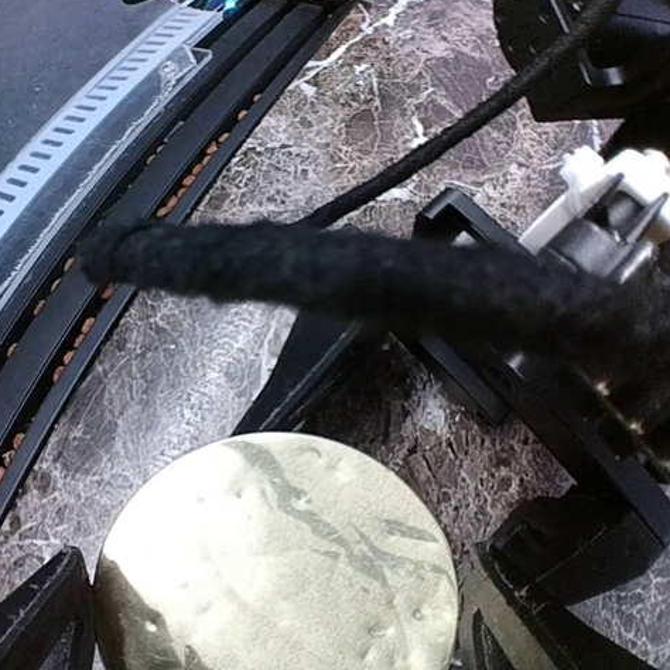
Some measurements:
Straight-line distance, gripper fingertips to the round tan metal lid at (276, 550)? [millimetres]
6mm
